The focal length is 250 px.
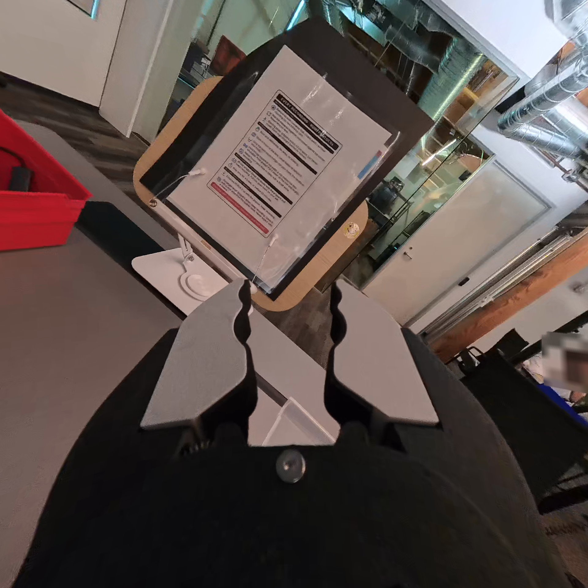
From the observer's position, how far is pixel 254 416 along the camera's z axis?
15.29 inches

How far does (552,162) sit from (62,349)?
4459mm

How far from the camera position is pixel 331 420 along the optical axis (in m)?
0.49

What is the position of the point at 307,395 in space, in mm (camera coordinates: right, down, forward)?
(28, 206, 498)

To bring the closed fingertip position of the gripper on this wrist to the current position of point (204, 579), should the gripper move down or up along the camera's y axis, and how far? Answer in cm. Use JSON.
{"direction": "down", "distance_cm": 5.0}

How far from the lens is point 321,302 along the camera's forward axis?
2.73m

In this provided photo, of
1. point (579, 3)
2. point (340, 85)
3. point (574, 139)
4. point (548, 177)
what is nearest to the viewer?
point (340, 85)

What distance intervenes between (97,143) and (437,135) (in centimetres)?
566.5

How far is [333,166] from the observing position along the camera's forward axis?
37.0cm

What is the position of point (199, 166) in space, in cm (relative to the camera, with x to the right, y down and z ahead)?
(-14.7, -20.0, 38.6)

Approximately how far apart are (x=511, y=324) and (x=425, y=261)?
6.020 ft

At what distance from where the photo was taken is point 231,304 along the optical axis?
0.346ft

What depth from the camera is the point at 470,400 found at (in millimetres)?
67

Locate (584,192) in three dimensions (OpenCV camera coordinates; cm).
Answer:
(342.0, -119.5, 290.5)

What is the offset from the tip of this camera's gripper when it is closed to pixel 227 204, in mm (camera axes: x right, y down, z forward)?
(-103, -133, 241)

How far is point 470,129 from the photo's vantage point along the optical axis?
274.4 cm

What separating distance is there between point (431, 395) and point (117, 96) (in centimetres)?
378.8

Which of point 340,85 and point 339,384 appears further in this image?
point 340,85

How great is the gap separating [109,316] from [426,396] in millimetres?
419

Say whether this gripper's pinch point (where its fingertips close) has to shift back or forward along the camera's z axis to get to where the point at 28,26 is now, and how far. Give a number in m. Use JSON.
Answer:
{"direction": "forward", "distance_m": 1.785}

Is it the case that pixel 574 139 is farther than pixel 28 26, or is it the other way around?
pixel 574 139

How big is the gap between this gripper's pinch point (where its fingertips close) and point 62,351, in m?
0.32

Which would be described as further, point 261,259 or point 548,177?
point 548,177

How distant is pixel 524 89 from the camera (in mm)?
2318

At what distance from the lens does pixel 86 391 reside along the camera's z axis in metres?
0.28

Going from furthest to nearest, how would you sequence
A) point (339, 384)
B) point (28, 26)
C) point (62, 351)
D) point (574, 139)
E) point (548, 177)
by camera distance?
1. point (548, 177)
2. point (574, 139)
3. point (28, 26)
4. point (62, 351)
5. point (339, 384)

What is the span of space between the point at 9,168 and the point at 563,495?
363.4 cm
